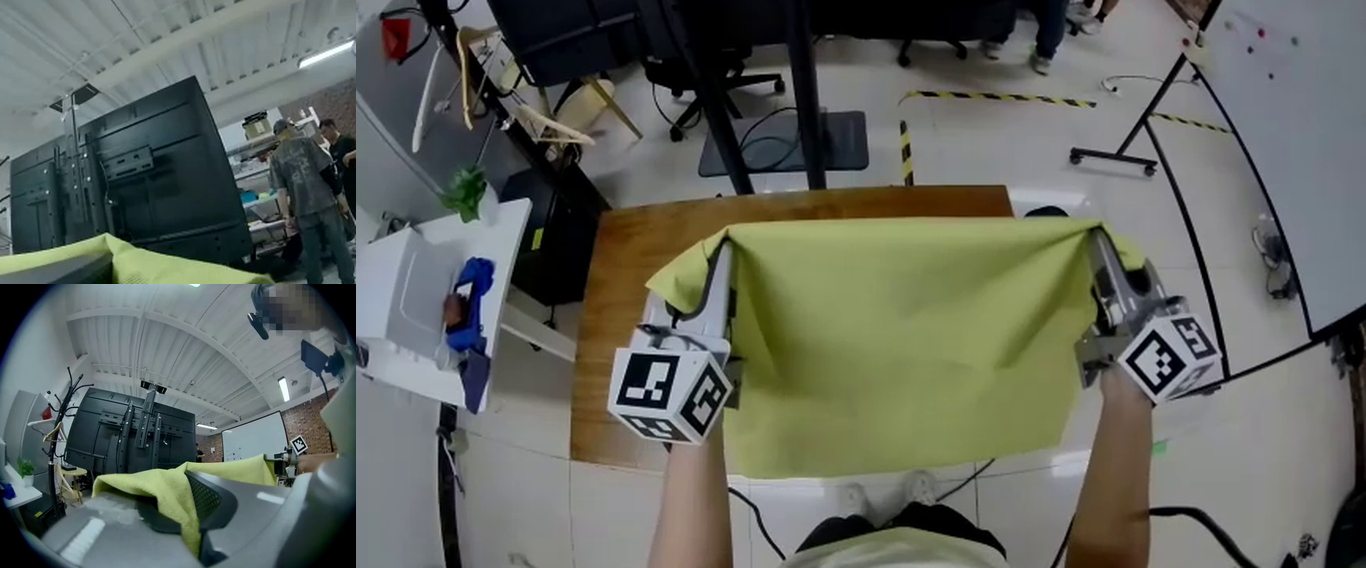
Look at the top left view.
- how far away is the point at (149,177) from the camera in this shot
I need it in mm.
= 747
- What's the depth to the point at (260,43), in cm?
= 276.1
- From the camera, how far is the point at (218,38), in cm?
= 244.8
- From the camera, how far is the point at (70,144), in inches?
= 30.1
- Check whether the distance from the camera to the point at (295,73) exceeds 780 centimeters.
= No.
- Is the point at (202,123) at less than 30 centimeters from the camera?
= No.
